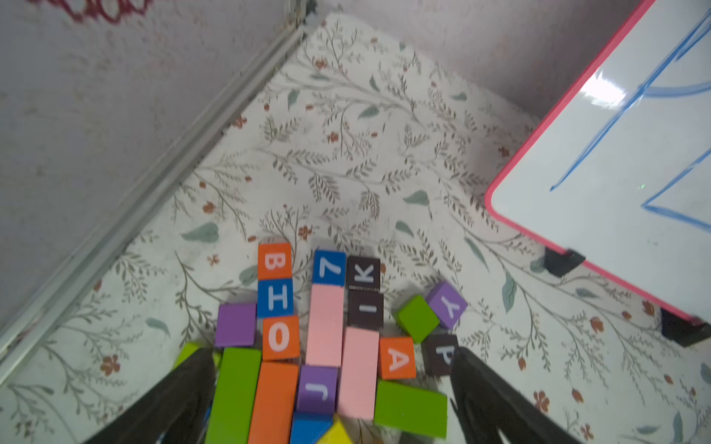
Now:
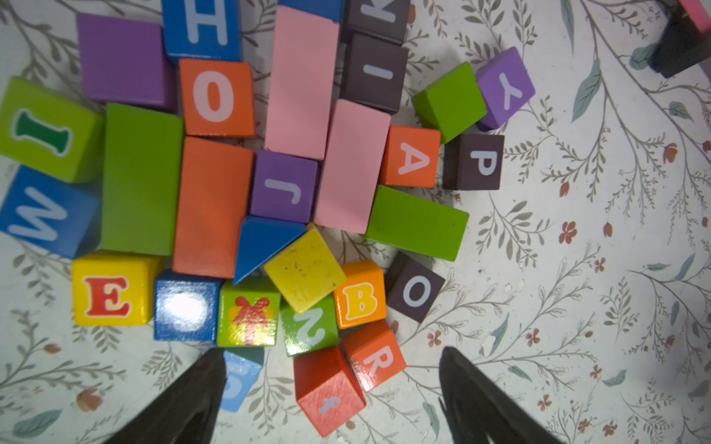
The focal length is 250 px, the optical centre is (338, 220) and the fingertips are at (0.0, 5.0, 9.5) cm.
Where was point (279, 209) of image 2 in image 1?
[314, 405]
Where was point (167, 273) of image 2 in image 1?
out of view
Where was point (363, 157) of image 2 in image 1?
[365, 362]
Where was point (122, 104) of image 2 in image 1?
[232, 347]
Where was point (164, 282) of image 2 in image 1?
out of view
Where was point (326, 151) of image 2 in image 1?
[342, 360]
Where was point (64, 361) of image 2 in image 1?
out of view
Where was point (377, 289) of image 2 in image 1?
out of view
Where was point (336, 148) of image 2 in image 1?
[348, 358]
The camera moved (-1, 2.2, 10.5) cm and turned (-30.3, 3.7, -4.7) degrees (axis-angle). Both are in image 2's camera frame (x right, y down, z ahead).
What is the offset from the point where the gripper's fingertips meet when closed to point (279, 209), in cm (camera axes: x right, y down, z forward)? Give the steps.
Match in image 1: (314, 405)
Lens distortion: small, but non-square pixels can throw off triangulation
Depth ≈ 12.4 cm
Right of the camera = (x − centre x) × depth ÷ focal length = (279 − 338) × 12.4 ÷ 250 = -2.9 cm
Down from the camera = (y − centre y) × depth ÷ focal length = (209 − 220) × 12.4 ÷ 250 = -0.5 cm
From the fingertips = (right, down, depth) − fingertips = (-2.9, -0.5, 12.4) − (0.0, 5.0, 9.5) = (-2.9, -5.5, 2.9) cm
If I closed now, would that point be between the fingertips? no
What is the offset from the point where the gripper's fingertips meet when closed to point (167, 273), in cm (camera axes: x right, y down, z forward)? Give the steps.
Match in image 1: out of view, so can't triangulate
Depth ≈ 12.3 cm
Right of the camera = (x − centre x) × depth ÷ focal length = (167 − 338) × 12.3 ÷ 250 = -8.4 cm
Down from the camera = (y − centre y) × depth ÷ focal length = (273 − 220) × 12.3 ÷ 250 = 2.6 cm
From the fingertips = (right, down, depth) − fingertips = (-8.4, 2.6, 12.3) − (0.0, 5.0, 9.5) = (-8.4, -2.4, 2.8) cm
If I closed now, would that point be between the fingertips? no
